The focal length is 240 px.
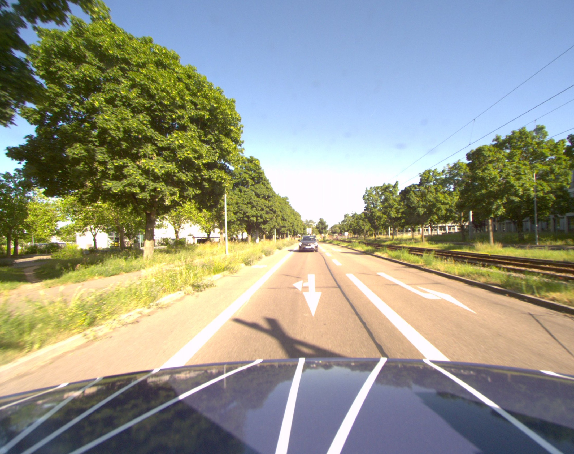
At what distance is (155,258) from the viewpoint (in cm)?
1357

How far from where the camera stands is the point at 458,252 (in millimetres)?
19211

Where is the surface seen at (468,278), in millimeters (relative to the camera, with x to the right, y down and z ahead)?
(5851, 1635, 7328)

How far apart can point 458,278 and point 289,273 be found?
6.31 metres

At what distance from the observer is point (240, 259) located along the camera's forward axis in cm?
1226

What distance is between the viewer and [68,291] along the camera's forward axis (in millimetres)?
7568

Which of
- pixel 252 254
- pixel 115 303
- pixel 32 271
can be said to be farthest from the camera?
pixel 32 271

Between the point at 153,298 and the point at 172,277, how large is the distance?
1.52 m

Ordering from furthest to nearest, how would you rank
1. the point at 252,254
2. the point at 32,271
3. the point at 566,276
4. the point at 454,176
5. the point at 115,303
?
1. the point at 454,176
2. the point at 32,271
3. the point at 252,254
4. the point at 566,276
5. the point at 115,303

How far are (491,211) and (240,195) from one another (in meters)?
27.8

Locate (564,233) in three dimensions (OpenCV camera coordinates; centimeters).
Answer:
(4200, 94, 3381)

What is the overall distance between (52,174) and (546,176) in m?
50.8

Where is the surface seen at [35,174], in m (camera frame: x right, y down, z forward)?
(-11.20, -2.30, 11.69)

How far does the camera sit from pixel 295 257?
1776 centimetres

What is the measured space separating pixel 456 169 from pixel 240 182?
38268 millimetres

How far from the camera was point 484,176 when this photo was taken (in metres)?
16.7

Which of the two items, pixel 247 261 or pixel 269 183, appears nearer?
pixel 247 261

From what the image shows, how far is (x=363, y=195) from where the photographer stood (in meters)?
51.8

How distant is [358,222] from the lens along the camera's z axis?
64.5m

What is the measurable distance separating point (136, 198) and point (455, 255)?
21.7m

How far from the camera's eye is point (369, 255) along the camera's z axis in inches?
695

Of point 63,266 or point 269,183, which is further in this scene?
point 269,183

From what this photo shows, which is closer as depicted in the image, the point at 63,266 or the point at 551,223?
the point at 63,266
